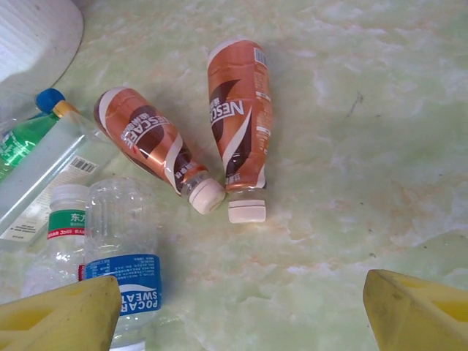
Question: Which one is more distant from the lens: the orange-brown labelled bottle at <150, 140> or the green bottle at <22, 139>?
Answer: The green bottle.

Question: Distance between the green bottle at <22, 139> and the orange-brown labelled bottle at <150, 140> please
Answer: 7.3 in.

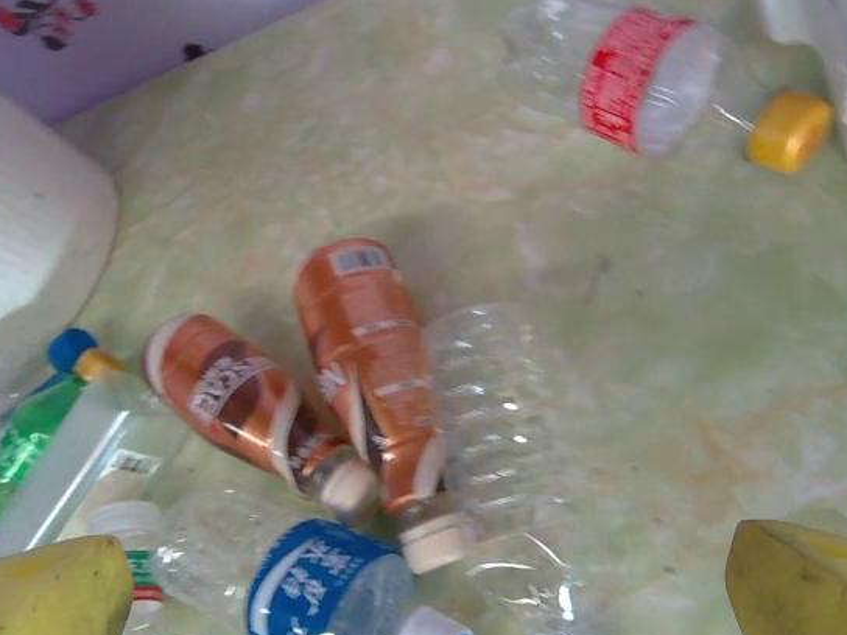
Question: Which one is more distant from the lens: the white red-labelled bottle at <634, 72> or the orange-brown bottle at <232, 394>?
Answer: The orange-brown bottle.

Question: Distance between the white red-labelled bottle at <634, 72> and the orange-brown bottle at <232, 394> please
Answer: 9.7 in.

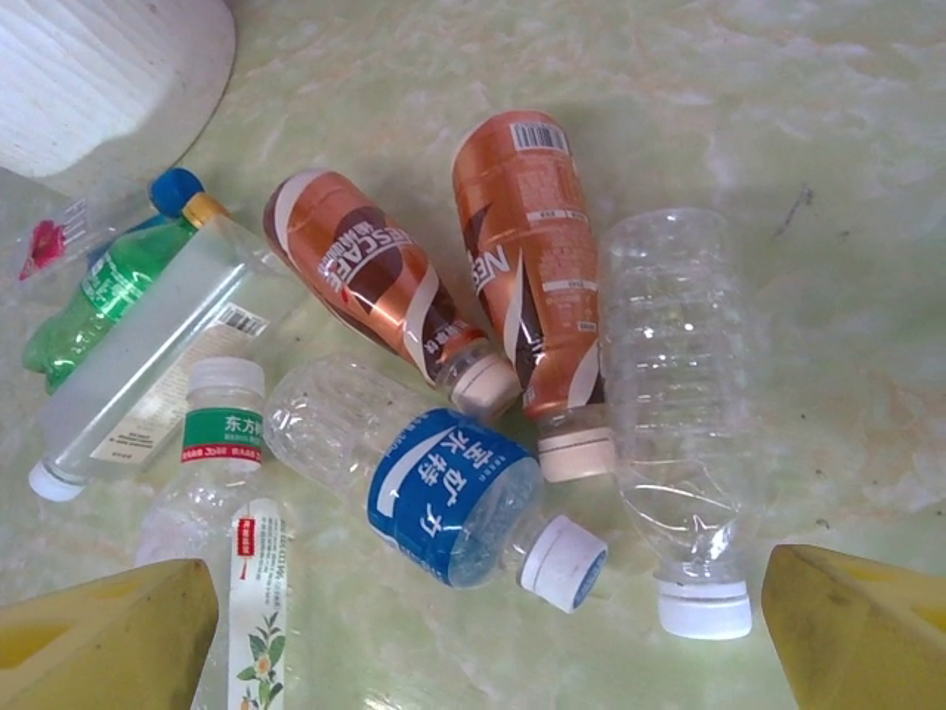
Question: Which one is more distant from the lens: the blue-labelled bottle at <448, 488> or the orange-brown labelled bottle at <356, 259>?
Answer: The orange-brown labelled bottle.

Question: Distance between the orange-brown labelled bottle at <356, 259> and the blue-labelled bottle at <448, 488> please
Answer: 4.8 in.

